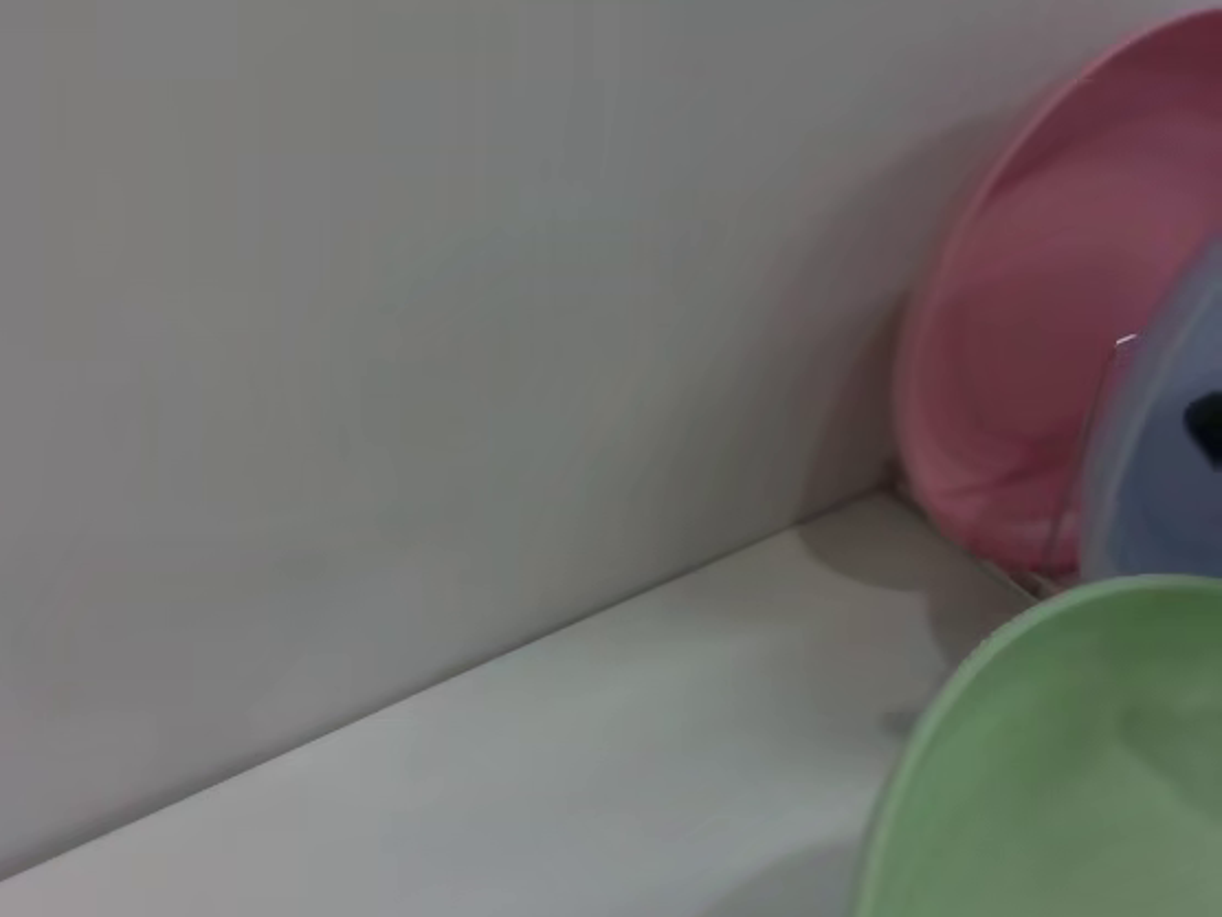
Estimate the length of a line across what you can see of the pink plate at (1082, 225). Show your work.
Real size ≈ 17.4 cm
Edge pixels: (949, 534), (1172, 22)
Size in the image = √((1172 − 949)² + (534 − 22)²) = 558 px
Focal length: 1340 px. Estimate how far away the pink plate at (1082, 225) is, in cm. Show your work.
Distance from the camera = focal length × real size ÷ size in the image = 1340 × 17.4 ÷ 558 = 41.8 cm
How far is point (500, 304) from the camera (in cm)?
39.5
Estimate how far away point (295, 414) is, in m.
0.383
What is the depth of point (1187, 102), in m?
0.437
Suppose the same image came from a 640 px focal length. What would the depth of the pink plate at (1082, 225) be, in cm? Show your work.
Distance from the camera = focal length × real size ÷ size in the image = 640 × 17.4 ÷ 558 = 20.0 cm
